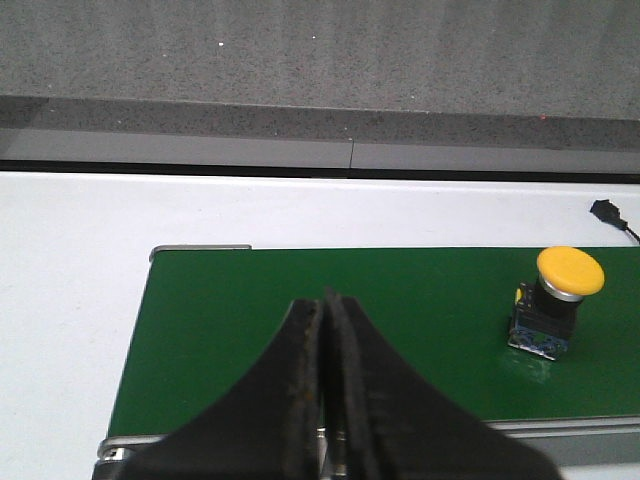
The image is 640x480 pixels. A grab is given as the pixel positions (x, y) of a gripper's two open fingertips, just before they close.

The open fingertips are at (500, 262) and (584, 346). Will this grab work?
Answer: Yes

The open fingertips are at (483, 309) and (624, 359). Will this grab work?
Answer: No

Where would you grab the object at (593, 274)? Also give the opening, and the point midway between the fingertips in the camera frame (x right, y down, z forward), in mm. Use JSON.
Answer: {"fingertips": [[509, 275], [602, 323]], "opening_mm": 62, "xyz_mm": [155, 54, 329]}

